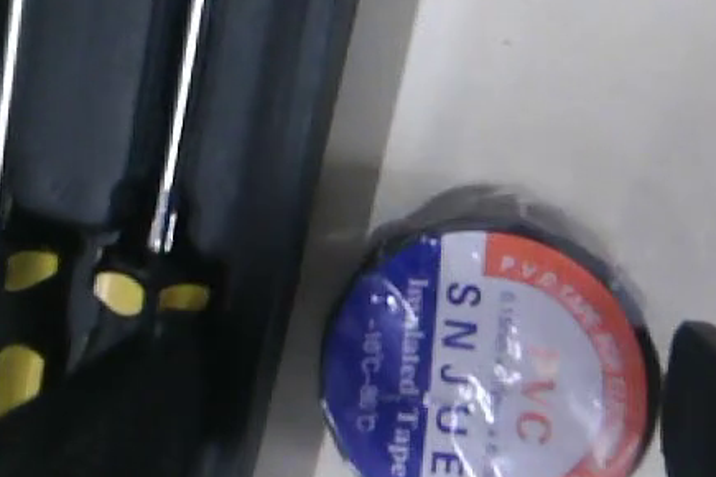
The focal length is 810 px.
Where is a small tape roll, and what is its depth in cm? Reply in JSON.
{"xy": [489, 369], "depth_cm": 11.7}
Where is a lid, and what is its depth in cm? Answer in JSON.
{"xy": [316, 58], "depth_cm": 10.7}
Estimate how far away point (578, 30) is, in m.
0.121
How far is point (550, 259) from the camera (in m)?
0.111
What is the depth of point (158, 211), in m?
0.117
